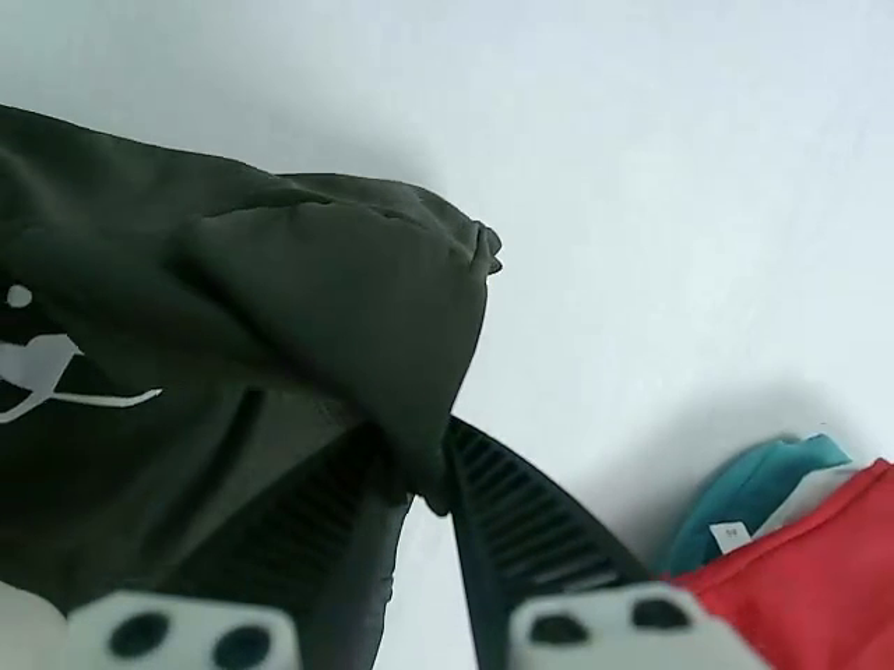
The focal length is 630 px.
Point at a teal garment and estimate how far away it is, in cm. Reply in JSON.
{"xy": [759, 480], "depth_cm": 27.2}
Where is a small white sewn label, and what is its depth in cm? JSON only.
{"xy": [731, 536], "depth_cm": 26.3}
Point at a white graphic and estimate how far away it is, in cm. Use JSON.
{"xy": [35, 366], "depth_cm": 22.4}
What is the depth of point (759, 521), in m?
0.267
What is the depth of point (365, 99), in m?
0.264
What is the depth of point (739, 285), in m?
0.287
